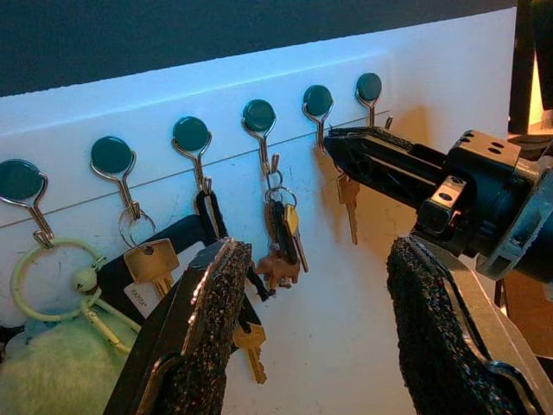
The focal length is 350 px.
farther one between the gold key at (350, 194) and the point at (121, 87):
gold key at (350, 194)
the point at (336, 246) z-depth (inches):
10.4
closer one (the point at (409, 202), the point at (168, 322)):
point at (168, 322)
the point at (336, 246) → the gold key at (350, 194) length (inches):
1.6
